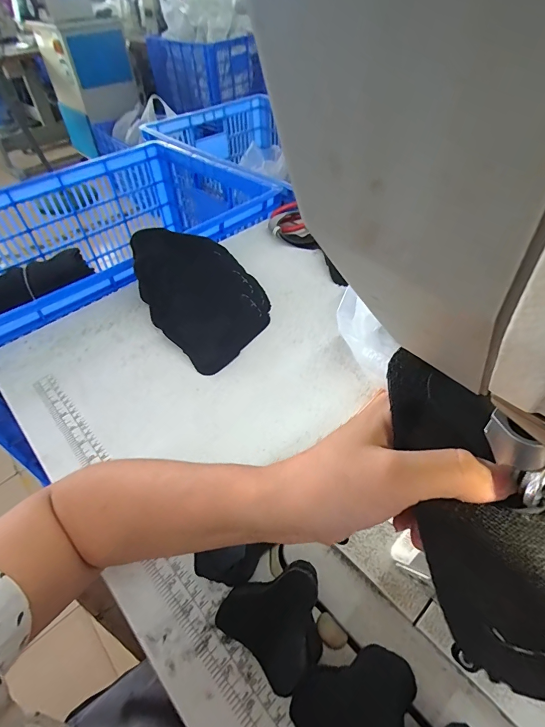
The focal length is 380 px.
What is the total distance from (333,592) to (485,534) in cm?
19.3

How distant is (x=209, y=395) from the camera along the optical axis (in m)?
0.46

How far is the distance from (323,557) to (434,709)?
0.382ft

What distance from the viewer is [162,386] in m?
0.47

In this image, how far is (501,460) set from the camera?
0.15 metres

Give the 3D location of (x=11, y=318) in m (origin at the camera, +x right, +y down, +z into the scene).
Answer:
(-0.370, -0.064, 0.540)

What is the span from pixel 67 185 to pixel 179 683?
111.1 cm

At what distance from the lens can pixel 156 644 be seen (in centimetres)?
29.4

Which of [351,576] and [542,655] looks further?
[351,576]

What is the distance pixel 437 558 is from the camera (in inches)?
6.34

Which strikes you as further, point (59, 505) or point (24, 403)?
point (24, 403)

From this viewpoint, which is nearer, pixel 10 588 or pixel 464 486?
pixel 464 486

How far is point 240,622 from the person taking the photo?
0.27m

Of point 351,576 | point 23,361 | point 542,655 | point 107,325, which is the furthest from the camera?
point 107,325

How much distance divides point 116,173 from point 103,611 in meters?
1.10

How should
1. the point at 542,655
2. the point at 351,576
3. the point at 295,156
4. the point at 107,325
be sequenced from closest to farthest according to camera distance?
the point at 295,156 < the point at 542,655 < the point at 351,576 < the point at 107,325

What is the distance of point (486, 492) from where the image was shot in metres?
0.15

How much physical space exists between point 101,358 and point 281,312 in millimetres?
259

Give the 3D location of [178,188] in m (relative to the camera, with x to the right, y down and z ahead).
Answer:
(-0.279, -0.521, 1.135)

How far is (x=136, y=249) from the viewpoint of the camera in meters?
0.60

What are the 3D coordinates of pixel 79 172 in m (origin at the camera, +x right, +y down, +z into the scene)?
(-0.509, -0.503, 1.005)

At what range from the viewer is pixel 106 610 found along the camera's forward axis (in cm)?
85.3

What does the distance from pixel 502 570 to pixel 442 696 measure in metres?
0.18
